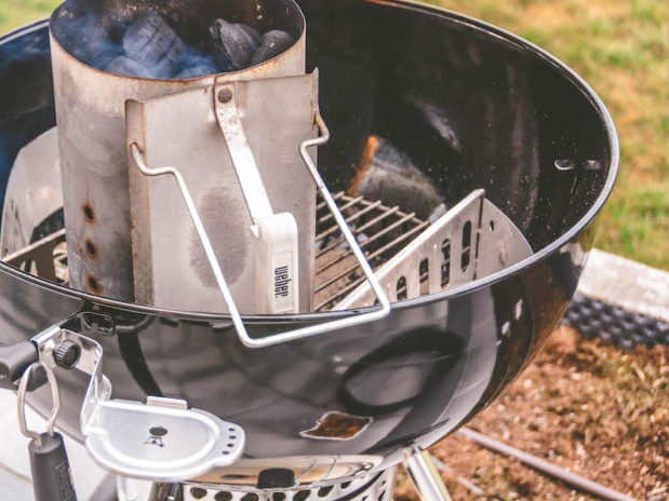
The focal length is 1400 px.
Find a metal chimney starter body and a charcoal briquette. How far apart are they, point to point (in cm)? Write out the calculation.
Metal chimney starter body: at (111, 92), depth ~ 104.3 cm
Charcoal briquette: at (154, 44), depth ~ 114.0 cm
Gap across the image ~ 5.4 cm
Depth gap = 114.0 - 104.3 = 9.7 cm
Total distance = sqrt(gap across the image**2 + depth gap**2) = sqrt(5.4**2 + 9.7**2) = 11.1 cm
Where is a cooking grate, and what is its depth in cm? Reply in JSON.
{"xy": [330, 246], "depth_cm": 127.6}
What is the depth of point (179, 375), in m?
0.95
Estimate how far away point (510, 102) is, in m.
1.25
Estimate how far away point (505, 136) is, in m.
1.26
